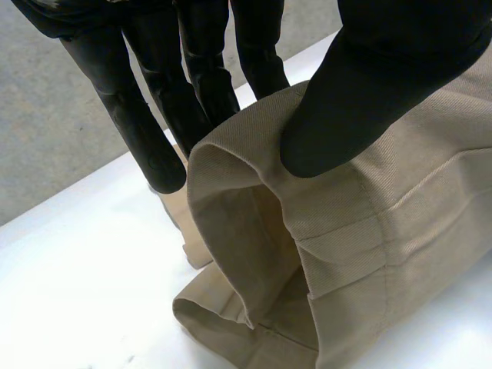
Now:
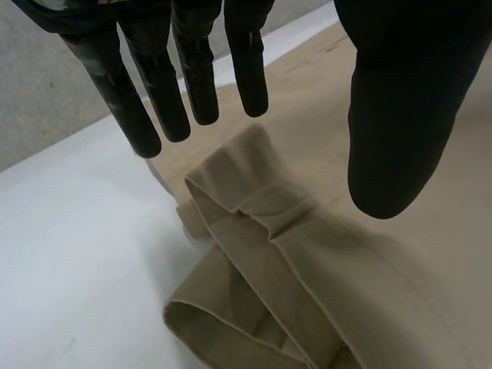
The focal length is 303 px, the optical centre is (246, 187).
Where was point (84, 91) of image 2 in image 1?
[107, 132]
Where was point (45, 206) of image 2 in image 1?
[86, 237]
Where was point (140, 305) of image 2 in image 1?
[168, 312]
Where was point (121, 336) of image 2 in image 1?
[157, 332]
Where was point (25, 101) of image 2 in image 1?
[59, 143]
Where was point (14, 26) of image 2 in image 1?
[53, 84]
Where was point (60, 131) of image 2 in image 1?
[87, 166]
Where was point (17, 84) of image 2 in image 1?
[53, 131]
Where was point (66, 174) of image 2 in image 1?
[99, 208]
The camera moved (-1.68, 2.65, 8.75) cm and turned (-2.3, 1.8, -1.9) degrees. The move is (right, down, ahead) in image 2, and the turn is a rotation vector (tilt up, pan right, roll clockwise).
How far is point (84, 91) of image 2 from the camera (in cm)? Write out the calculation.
In image 1: (107, 132)
Lens distortion: small
With the camera's turn undone = (107, 132) rotated by (2.3, -1.8, 1.9) degrees = (96, 114)
Parallax in y = 114 - 91 = 23 px
Pixels from centre = 114 - 187 = -73 px
Depth = (focal length · move down - pixels from centre · move ahead) / parallax = (303 · 2.65 - (-73) · 8.75) / 23 = (802.95 - (-638.75)) / 23 = 1441.7 / 23 = 62.7 cm
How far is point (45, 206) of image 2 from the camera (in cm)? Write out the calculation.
In image 1: (86, 237)
Lens distortion: small
With the camera's turn undone = (86, 237) rotated by (2.3, -1.8, 1.9) degrees = (73, 220)
Parallax in x = 73 - 45 = 28 px
Pixels from centre = 73 - 246 = -173 px
Depth = (focal length · move right - pixels from centre · move ahead) / parallax = (303 · (-1.68) - (-173) · 8.75) / 28 = (-509.04 - (-1513.75)) / 28 = 1004.71 / 28 = 35.9 cm
